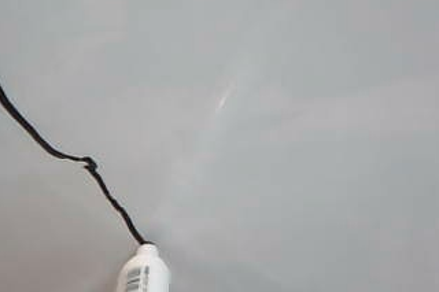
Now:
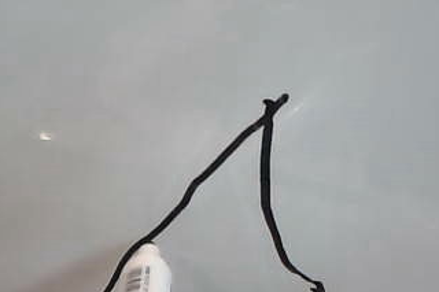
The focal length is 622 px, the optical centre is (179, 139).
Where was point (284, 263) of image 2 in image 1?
[49, 152]
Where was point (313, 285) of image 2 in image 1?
[84, 163]
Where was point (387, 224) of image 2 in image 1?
[121, 75]
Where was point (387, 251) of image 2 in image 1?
[133, 102]
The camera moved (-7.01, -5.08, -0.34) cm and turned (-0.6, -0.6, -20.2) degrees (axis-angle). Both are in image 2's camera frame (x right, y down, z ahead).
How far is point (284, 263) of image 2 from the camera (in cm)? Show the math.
In image 1: (49, 152)
Lens distortion: small
Without the rotation = (49, 152) rotated by (0.6, 0.6, 20.2) degrees = (60, 101)
Parallax in x = 60 - 284 = -224 px
Pixels from centre = 60 - 179 = -119 px
Depth = (focal length × move right - pixels from centre × move ahead) / parallax = (622 × (-7.01) - (-119) × (-0.34)) / (-224) = (-4360.22 - 40.46) / (-224) = -4400.68 / (-224) = 19.6 cm
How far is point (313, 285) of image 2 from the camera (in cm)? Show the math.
In image 1: (84, 163)
Lens distortion: small
Without the rotation = (84, 163) rotated by (0.6, 0.6, 20.2) degrees = (89, 123)
Parallax in x = 89 - 313 = -224 px
Pixels from centre = 89 - 179 = -90 px
Depth = (focal length × move right - pixels from centre × move ahead) / parallax = (622 × (-7.01) - (-90) × (-0.34)) / (-224) = (-4360.22 - 30.6) / (-224) = -4390.82 / (-224) = 19.6 cm
